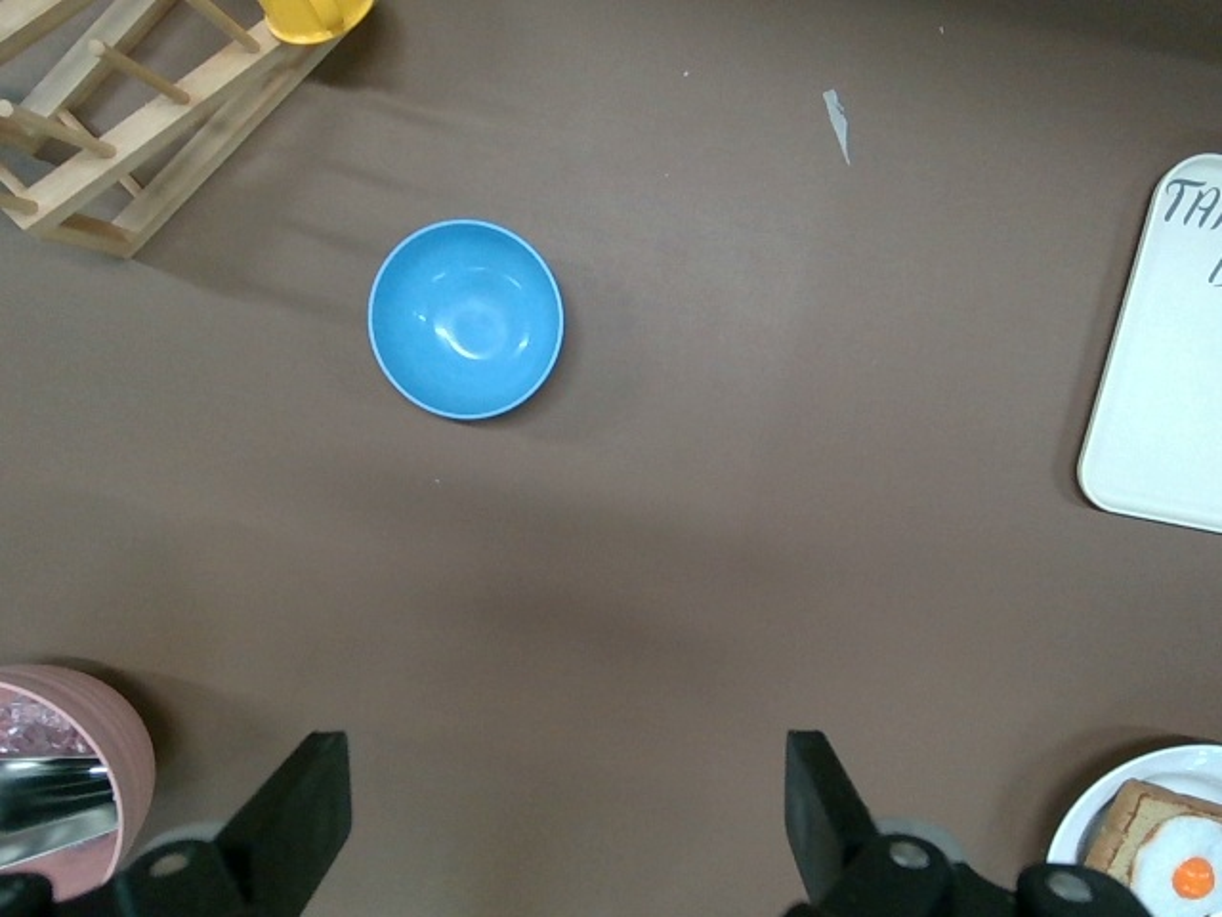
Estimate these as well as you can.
Operator: Judging by the image, how wide do you think the blue bowl is? [meters]
Robot: around 0.132m
Operator: Taking depth into account, what's the distance between the blue bowl at (x=464, y=300) and the fried egg at (x=1177, y=864)? [meters]
Robot: around 0.691m
Operator: What distance separates the fried egg from the camera? [meters]
Robot: around 0.567m
